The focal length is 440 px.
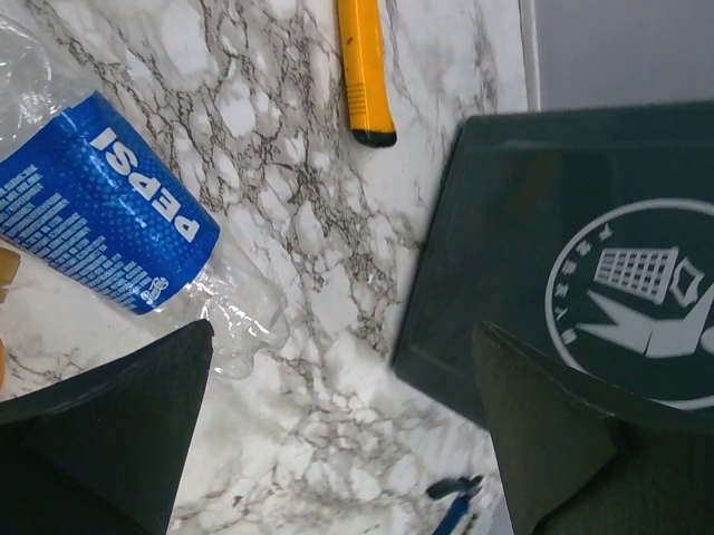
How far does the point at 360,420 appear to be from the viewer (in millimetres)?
410

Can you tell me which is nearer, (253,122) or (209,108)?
(209,108)

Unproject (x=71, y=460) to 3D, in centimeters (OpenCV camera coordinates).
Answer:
(-5.2, 3.4, 7.8)

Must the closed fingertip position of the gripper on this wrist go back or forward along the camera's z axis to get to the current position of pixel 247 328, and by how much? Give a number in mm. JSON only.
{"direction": "forward", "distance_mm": 65}

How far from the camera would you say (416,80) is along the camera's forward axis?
0.352 metres

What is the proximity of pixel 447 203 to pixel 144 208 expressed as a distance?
27.7 cm

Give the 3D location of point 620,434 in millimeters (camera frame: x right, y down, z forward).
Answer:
(39, 24, 65)

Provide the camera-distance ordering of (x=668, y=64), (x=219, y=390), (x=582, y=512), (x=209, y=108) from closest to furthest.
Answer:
(x=582, y=512) → (x=209, y=108) → (x=219, y=390) → (x=668, y=64)

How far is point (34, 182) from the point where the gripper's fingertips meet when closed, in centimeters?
12.2

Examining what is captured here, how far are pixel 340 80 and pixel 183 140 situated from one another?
120 millimetres

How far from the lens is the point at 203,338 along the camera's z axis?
0.470 feet

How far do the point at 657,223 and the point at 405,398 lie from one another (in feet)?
0.931

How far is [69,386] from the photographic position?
89 millimetres

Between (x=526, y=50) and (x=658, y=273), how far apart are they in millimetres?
326

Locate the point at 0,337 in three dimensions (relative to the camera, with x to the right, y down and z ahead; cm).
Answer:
(-15.9, 2.8, 19.0)

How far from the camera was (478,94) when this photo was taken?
42.2cm

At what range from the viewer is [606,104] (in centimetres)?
49.6

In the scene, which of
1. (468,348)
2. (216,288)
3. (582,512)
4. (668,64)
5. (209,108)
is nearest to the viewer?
(582,512)

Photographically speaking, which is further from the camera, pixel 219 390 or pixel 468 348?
pixel 468 348

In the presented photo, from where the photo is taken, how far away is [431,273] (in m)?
0.394

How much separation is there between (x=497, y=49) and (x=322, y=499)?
461 mm

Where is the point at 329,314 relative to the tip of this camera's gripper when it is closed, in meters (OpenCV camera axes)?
(-0.018, 0.014, 0.194)

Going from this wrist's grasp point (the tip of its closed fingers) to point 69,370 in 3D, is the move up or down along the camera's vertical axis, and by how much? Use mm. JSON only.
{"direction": "down", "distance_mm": 30}

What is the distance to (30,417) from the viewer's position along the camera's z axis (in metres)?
0.068

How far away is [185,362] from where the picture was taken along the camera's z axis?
0.128m

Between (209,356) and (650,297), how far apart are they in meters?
0.266

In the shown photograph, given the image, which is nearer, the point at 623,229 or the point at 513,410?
the point at 513,410
